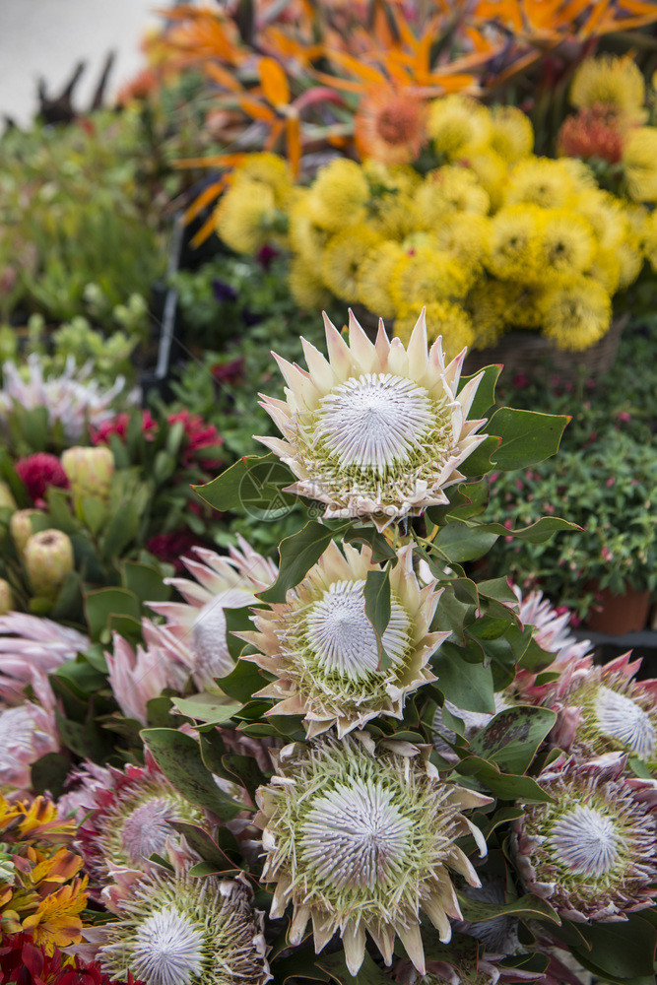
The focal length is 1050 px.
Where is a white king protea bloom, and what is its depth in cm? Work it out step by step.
Position in the image: (363, 844)
Edge pixels: (298, 744), (423, 970)
Span in pixels = sqrt((423 - 298)^2 + (970 - 744)^2) = 258 px
Physical span: about 19.3 cm
Depth = focal length * physical span / span in pixels = 1050 * 19.3 / 258 = 78.5 cm
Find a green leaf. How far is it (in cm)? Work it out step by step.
Position in the image: (532, 530)
Edge pixels: (476, 529), (580, 527)
Span in pixels = sqrt((580 - 476)^2 + (529 - 527)^2) = 104 px
Physical span: about 7.8 cm
Depth = focal length * physical span / span in pixels = 1050 * 7.8 / 104 = 78.8 cm
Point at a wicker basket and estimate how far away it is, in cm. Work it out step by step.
Position in the image: (549, 356)
Edge pixels: (466, 361), (616, 352)
Span in pixels = sqrt((616 - 466)^2 + (361 - 352)^2) = 150 px
Physical span: about 20.6 cm
Depth = focal length * physical span / span in pixels = 1050 * 20.6 / 150 = 144.2 cm
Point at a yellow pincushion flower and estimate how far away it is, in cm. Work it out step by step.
Position in the image: (427, 278)
Edge pixels: (390, 283), (471, 271)
Span in pixels = sqrt((471 - 390)^2 + (283 - 271)^2) = 82 px
Physical span: about 9.7 cm
Depth = focal length * physical span / span in pixels = 1050 * 9.7 / 82 = 124.2 cm
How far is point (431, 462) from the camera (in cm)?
74.8
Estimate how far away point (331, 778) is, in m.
0.80
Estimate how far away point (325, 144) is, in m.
1.87
